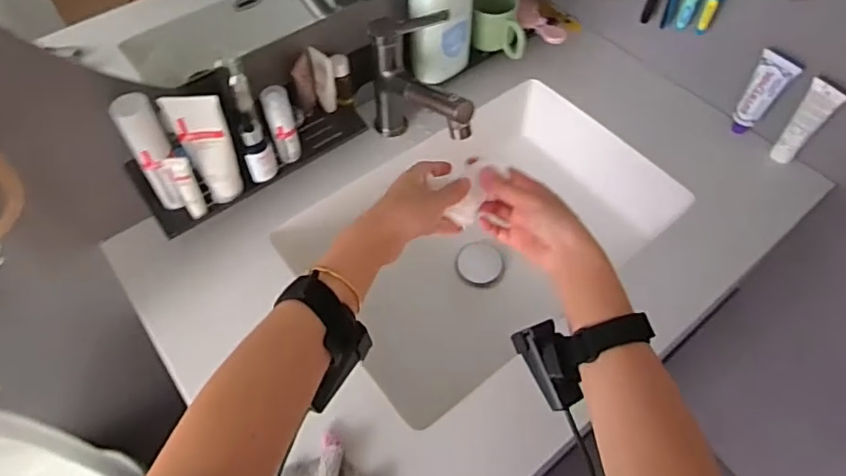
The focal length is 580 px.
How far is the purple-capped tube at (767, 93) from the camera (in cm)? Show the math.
Edge pixels: (781, 52), (740, 133)
True size ≈ 12.9 cm
Size in the image = √((781 − 740)² + (133 − 52)²) = 91 px
Distance from the camera = focal length × true size / size in the image = 580 × 12.9 / 91 = 82.2 cm
